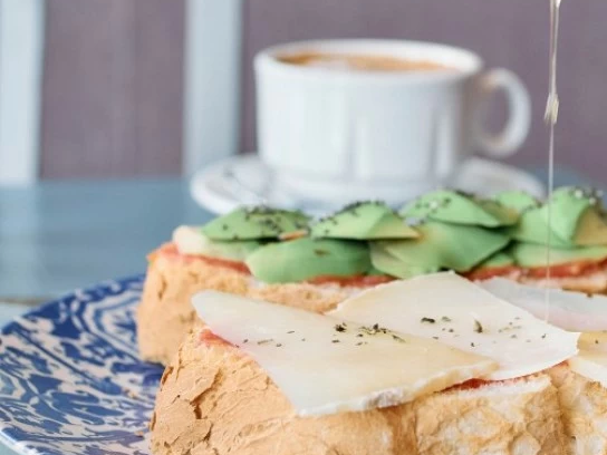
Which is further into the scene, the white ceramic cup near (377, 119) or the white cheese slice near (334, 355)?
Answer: the white ceramic cup
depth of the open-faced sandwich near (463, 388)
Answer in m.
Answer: roughly 0.555 m
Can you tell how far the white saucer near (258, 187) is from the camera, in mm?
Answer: roughly 830 mm
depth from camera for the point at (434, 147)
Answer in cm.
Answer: roughly 84.7 cm
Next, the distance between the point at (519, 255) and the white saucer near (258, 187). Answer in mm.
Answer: roughly 199 mm
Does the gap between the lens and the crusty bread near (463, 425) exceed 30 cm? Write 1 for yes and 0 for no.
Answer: 1
